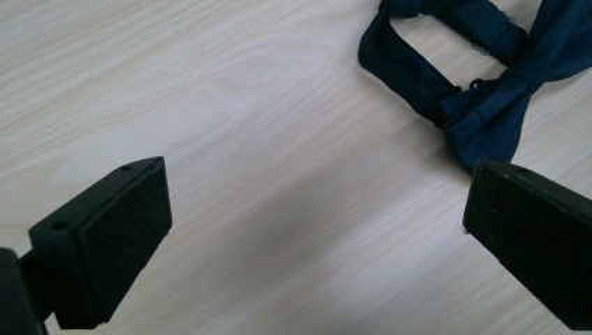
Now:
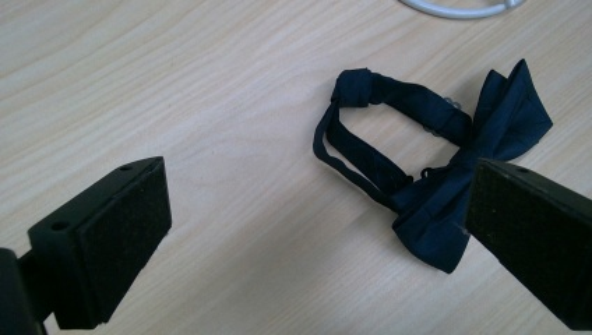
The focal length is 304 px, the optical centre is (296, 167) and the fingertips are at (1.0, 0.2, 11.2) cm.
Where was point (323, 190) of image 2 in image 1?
[365, 100]
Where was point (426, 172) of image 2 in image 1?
[475, 84]
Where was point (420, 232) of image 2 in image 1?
[468, 139]
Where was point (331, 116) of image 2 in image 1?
[380, 22]
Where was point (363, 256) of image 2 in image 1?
[404, 167]
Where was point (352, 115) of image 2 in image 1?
[399, 26]
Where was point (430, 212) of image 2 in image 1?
[482, 116]
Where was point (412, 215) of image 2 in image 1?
[462, 118]
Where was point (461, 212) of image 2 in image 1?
[510, 124]
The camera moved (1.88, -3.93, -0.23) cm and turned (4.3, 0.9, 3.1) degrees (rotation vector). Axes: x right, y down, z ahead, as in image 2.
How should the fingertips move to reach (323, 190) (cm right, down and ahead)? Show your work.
In image 1: (365, 100)
Lens distortion: small
Without the rotation = (365, 100) rotated by (-4.3, -0.9, -3.1) degrees = (356, 120)
Shift in y = 120 - 190 = -70 px
Pixels from centre = 120 - 167 = -47 px
Depth = (focal length * move down - pixels from centre * move ahead) / shift = (304 * (-3.93) - (-47) * (-0.23)) / (-70) = (-1194.72 - 10.81) / (-70) = -1205.53 / (-70) = 17.2 cm
Right of the camera = (x - centre x) * depth / focal length = (323 - 296) * 17.2 / 304 = 1.5 cm
Down from the camera = (y - centre y) * depth / focal length = (190 - 167) * 17.2 / 304 = 1.3 cm
Offset = (right, down, depth) - fingertips = (1.5, 1.3, 17.2) - (1.0, 0.2, 11.2) = (0.5, 1.1, 6.0) cm
If I closed now, would that point be between the fingertips? no
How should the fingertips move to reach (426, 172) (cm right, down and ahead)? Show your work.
In image 1: (475, 84)
Lens distortion: small
Without the rotation = (475, 84) rotated by (-4.3, -0.9, -3.1) degrees = (461, 100)
Shift in y = 100 - 172 = -72 px
Pixels from centre = 100 - 167 = -67 px
Depth = (focal length * move down - pixels from centre * move ahead) / shift = (304 * (-3.93) - (-67) * (-0.23)) / (-72) = (-1194.72 - 15.41) / (-72) = -1210.13 / (-72) = 16.8 cm
Right of the camera = (x - centre x) * depth / focal length = (426 - 296) * 16.8 / 304 = 7.2 cm
Down from the camera = (y - centre y) * depth / focal length = (172 - 167) * 16.8 / 304 = 0.3 cm
Offset = (right, down, depth) - fingertips = (7.2, 0.3, 16.8) - (1.0, 0.2, 11.2) = (6.2, 0.1, 5.6) cm
If I closed now, would that point be between the fingertips? no
